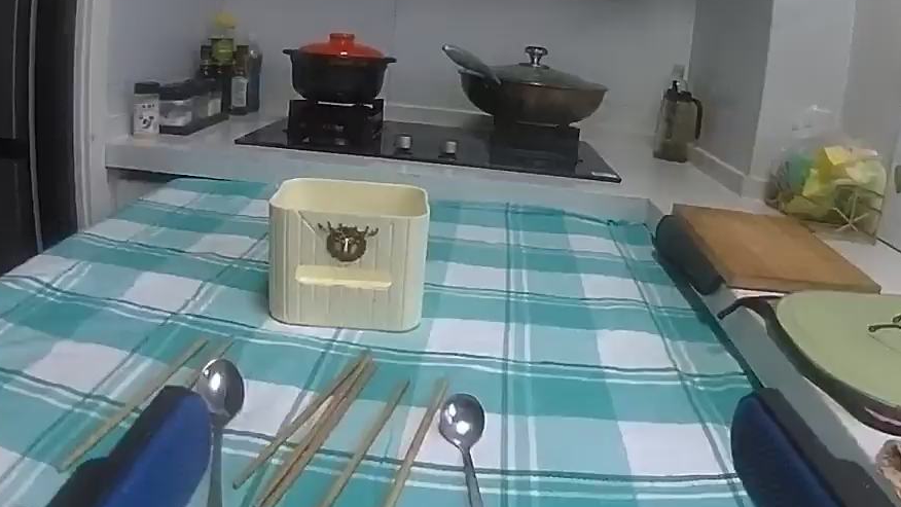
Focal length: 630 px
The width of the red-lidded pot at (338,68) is 20.2 cm.
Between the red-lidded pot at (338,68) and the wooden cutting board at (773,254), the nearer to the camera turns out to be the wooden cutting board.
